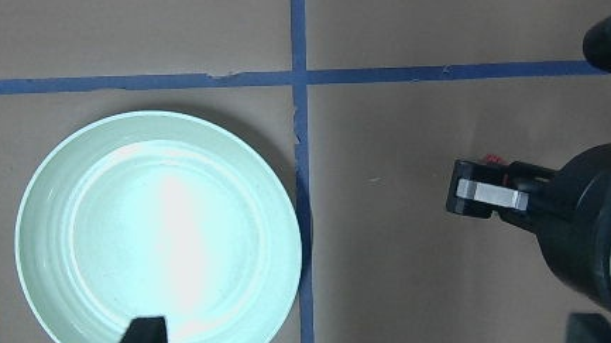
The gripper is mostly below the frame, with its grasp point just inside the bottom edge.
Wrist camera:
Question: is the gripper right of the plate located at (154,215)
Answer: Yes

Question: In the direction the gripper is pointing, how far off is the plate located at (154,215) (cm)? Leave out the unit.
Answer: 29.9

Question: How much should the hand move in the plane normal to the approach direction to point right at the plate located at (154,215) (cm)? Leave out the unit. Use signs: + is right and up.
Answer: (-13.3, -5.3)

